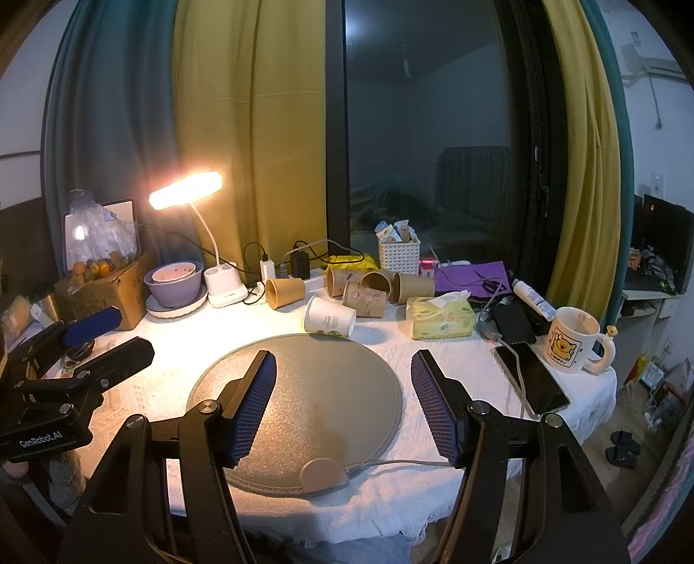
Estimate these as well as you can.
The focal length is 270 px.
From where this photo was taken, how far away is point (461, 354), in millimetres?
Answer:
Approx. 417 mm
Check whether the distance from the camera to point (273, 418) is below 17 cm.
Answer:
No
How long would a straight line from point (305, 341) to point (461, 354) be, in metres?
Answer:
Approx. 0.277 m
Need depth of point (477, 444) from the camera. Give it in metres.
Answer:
Approx. 0.060 m
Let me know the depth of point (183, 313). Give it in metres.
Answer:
Approx. 0.544 m
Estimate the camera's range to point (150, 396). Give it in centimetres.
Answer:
Approx. 31.8 cm
